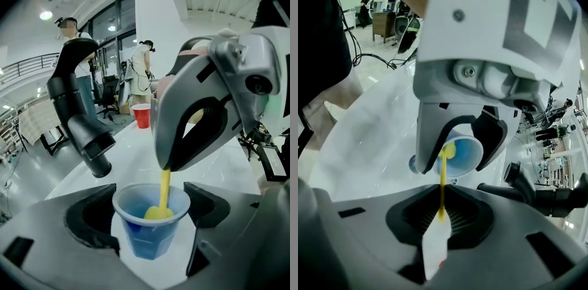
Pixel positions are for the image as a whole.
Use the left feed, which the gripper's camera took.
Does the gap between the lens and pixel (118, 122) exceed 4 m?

no

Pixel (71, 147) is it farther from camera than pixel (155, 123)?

yes

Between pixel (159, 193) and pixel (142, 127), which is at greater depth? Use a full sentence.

Of pixel (159, 193) and pixel (142, 127), the more remote from the camera is pixel (142, 127).

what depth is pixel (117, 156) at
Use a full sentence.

In this image, the depth of pixel (117, 156) is roughly 0.207 m.

